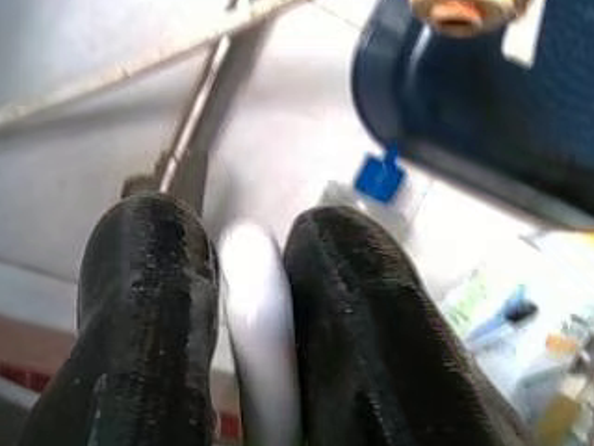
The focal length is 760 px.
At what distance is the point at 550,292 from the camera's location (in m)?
0.627

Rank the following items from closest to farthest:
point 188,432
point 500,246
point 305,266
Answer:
point 188,432
point 305,266
point 500,246

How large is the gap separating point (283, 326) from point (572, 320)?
59.5cm

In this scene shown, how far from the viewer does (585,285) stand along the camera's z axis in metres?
0.636

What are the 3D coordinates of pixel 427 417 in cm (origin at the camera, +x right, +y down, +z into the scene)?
(1.1, 1.6, 6.4)

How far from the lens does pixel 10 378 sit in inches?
16.71

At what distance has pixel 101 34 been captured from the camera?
1.500ft

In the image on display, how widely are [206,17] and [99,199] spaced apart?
141 millimetres

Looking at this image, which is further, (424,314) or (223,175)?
(223,175)

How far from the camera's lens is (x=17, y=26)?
1.419ft

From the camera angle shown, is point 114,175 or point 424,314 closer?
point 424,314

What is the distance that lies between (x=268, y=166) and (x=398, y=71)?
11.2cm

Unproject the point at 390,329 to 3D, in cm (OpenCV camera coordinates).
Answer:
(0.9, 1.0, 7.2)

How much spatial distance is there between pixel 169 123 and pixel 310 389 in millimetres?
432

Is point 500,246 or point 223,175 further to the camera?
point 500,246

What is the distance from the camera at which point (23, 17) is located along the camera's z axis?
43.2cm

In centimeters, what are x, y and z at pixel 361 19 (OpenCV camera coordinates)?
(4.5, -14.8, 54.7)

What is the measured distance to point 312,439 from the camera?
8.1 centimetres

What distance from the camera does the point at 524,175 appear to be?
0.571 metres

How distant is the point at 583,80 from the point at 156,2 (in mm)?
301

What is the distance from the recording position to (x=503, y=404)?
0.070 m

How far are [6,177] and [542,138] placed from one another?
377 mm

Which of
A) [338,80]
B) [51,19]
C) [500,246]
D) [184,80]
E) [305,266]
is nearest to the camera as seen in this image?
[305,266]
